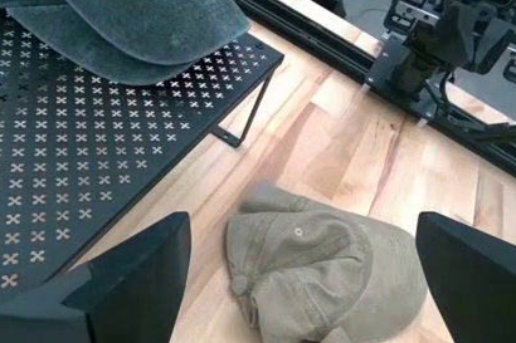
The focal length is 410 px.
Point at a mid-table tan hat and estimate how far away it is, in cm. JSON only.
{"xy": [319, 278], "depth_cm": 35.1}
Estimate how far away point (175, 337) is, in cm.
32.5
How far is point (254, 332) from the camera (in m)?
0.350
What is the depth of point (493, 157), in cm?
65.7
